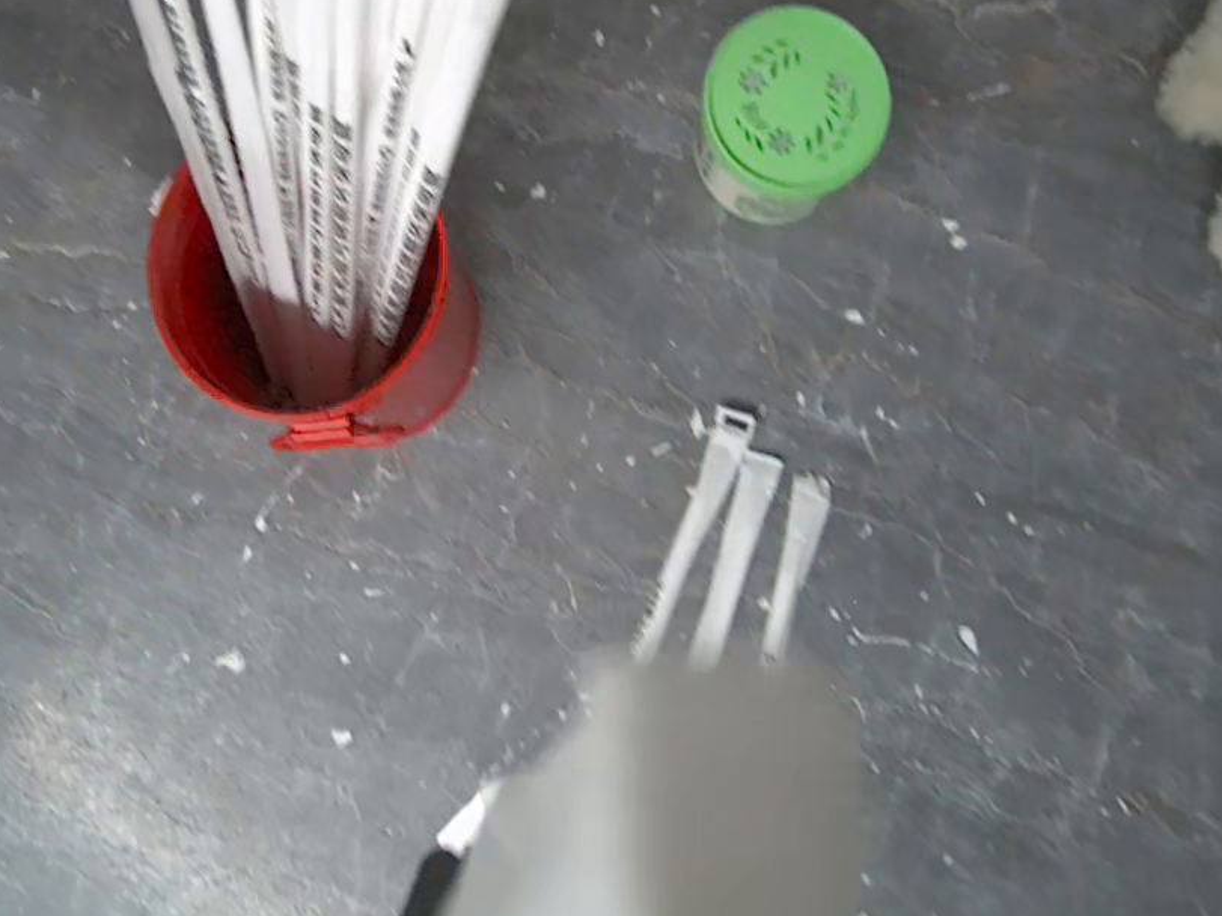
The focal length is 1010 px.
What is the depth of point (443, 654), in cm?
39.8
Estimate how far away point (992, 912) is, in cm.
37.0
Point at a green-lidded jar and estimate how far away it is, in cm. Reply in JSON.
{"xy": [797, 94], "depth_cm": 37.5}
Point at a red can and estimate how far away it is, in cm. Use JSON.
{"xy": [225, 363], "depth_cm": 35.7}
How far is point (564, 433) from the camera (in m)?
0.409
